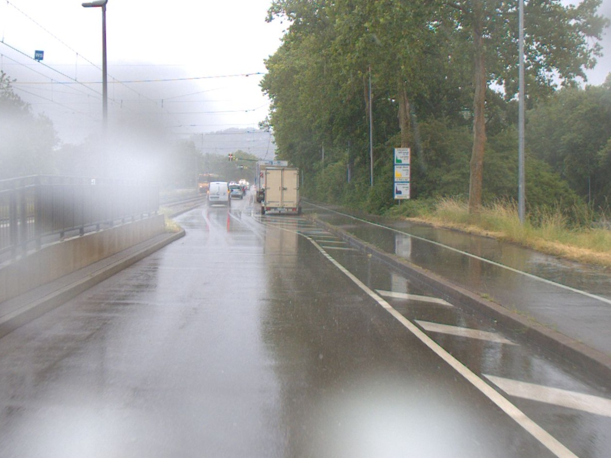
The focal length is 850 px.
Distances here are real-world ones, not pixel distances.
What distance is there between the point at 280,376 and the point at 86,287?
6191 millimetres

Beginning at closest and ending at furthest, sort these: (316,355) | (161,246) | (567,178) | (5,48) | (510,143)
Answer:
1. (316,355)
2. (161,246)
3. (5,48)
4. (510,143)
5. (567,178)

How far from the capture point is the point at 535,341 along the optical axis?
29.0 feet

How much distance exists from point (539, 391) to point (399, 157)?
33.0 metres

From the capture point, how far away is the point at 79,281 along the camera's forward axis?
39.5 feet

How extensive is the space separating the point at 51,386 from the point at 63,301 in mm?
4440

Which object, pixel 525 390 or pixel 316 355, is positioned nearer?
pixel 525 390

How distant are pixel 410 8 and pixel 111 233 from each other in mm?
12612

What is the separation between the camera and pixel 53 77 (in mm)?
28598

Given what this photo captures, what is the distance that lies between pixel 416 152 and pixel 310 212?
941 cm

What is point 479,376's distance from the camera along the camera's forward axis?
23.4 ft

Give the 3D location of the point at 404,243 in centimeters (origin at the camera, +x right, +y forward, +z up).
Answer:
(459, 3957, -61)

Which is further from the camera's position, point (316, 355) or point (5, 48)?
point (5, 48)

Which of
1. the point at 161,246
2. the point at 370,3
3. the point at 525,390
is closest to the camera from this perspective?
the point at 525,390

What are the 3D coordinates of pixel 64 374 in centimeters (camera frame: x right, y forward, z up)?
(-194, 677, -112)

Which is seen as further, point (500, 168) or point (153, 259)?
point (500, 168)

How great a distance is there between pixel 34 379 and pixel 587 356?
191 inches

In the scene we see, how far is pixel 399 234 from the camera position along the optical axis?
39603 millimetres

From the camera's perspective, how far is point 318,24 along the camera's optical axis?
52.9 m

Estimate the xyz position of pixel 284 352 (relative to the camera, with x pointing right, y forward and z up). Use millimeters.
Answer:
(-200, 7908, -1088)

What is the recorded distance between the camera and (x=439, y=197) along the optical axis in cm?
3831

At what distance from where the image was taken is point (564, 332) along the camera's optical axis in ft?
28.3

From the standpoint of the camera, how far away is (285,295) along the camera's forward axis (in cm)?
4796
